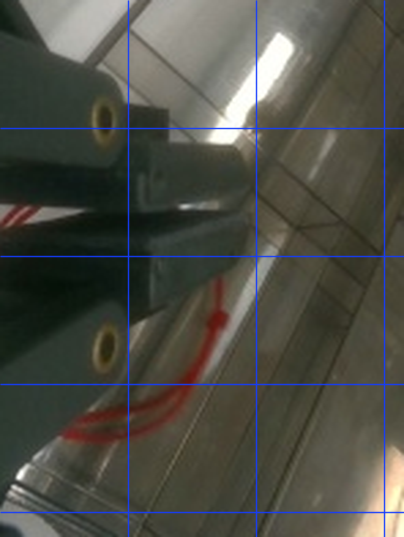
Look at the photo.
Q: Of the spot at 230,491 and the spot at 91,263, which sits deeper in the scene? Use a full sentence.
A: For the spot at 230,491 versus the spot at 91,263, the deeper object is the spot at 230,491.
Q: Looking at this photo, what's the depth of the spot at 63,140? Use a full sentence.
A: From the look of it, the spot at 63,140 is 2.4 inches from the camera.
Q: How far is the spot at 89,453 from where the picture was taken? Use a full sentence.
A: Measured from the camera, the spot at 89,453 is 6.5 inches away.
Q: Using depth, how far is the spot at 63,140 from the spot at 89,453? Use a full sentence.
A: Measured in 3D, the distance from the spot at 63,140 to the spot at 89,453 is 4.7 inches.
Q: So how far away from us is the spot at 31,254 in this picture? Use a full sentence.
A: Relative to the camera, the spot at 31,254 sits at a depth of 3.2 inches.
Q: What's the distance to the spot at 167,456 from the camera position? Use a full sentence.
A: From the look of it, the spot at 167,456 is 6.9 inches from the camera.
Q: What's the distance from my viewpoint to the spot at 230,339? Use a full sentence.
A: The spot at 230,339 has a depth from the camera of 7.3 inches.
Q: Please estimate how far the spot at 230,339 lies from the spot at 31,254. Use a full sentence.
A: The direct distance between the spot at 230,339 and the spot at 31,254 works out to 4.4 inches.
